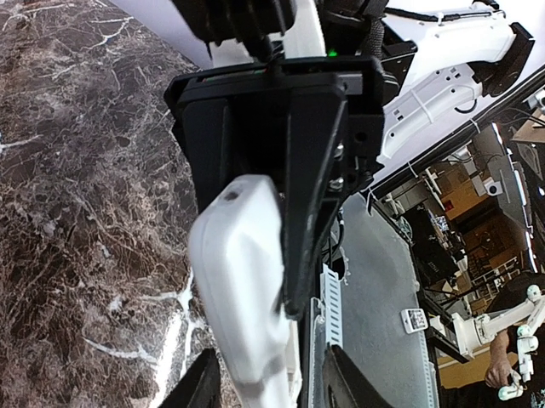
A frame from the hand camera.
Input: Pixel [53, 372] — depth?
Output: Approximately 13.7 cm.
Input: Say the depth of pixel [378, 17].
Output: Approximately 15.9 cm.
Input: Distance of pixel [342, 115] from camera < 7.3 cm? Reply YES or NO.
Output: NO.
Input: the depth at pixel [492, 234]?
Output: Approximately 351.9 cm.
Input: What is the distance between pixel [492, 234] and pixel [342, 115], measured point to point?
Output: Approximately 487.9 cm.
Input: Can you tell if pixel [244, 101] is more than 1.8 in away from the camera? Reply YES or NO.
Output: YES.
